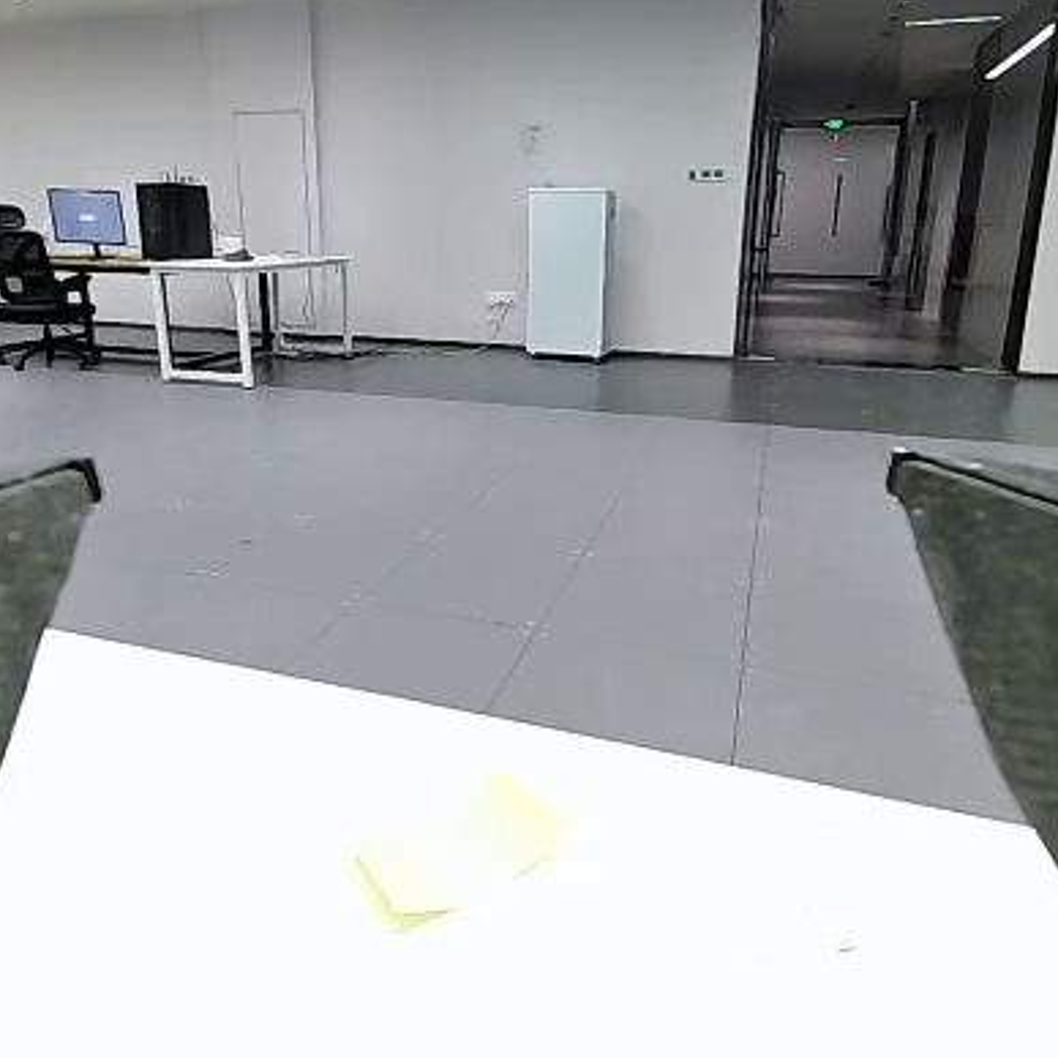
Query: Compute the depth of the small yellow paper note in camera coordinates.
Result: Roughly 34.9 centimetres
Query: How long is the small yellow paper note?
Result: Roughly 8.6 centimetres
Query: For my lab report, what is the width of the small yellow paper note?
Result: Roughly 3.8 centimetres
